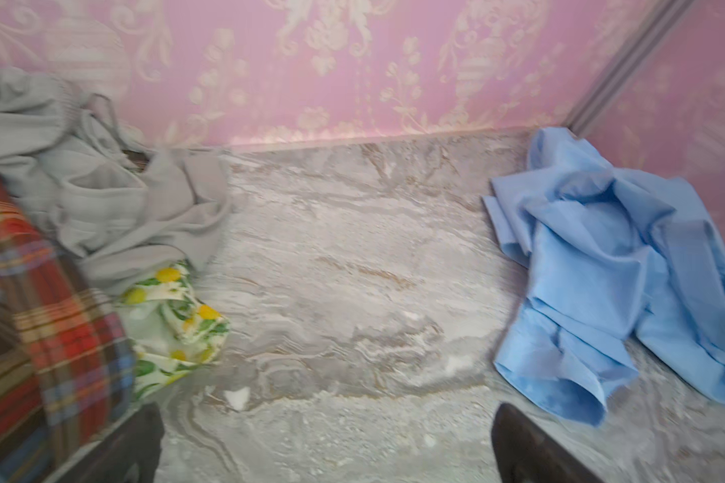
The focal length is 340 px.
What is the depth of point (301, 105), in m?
0.515
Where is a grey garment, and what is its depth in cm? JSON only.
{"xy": [133, 218], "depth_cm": 31.6}
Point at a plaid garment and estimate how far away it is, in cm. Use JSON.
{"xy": [1, 345], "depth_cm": 21.0}
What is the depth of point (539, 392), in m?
0.350
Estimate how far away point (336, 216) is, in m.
0.456
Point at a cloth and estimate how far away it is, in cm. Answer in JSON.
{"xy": [615, 239], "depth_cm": 43.3}
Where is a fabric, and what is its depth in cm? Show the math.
Pixel: (176, 330)
Edge pixels: (140, 282), (189, 372)
Size in pixels = √((189 − 140)² + (372 − 282)²) = 102 px
Actual size ≈ 8.8 cm
Distance from the camera = focal length × actual size ÷ size in pixels = 340 × 8.8 ÷ 102 = 29.3 cm
